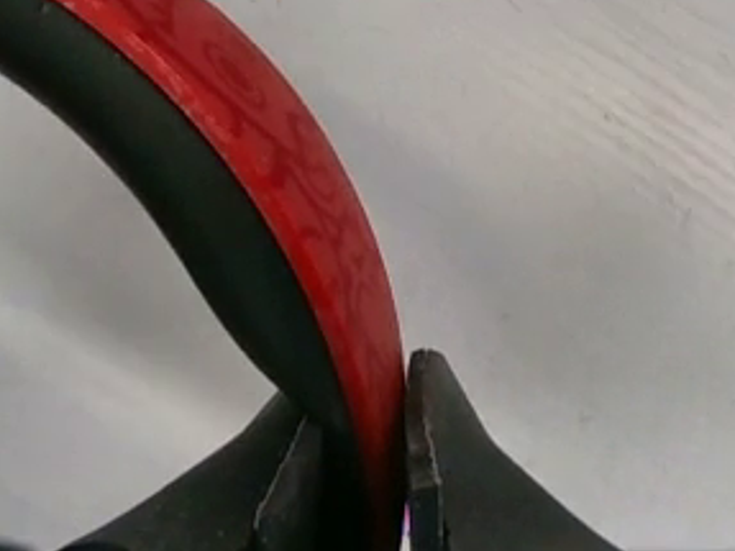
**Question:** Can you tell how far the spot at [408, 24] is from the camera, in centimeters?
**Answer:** 31.3

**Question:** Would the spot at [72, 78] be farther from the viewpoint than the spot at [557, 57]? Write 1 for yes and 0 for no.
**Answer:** 0

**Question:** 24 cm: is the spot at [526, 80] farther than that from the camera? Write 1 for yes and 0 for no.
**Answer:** 1

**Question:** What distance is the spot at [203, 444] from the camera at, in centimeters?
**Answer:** 34.1

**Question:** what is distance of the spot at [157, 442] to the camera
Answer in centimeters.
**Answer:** 34.5

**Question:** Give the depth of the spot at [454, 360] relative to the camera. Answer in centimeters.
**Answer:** 31.7

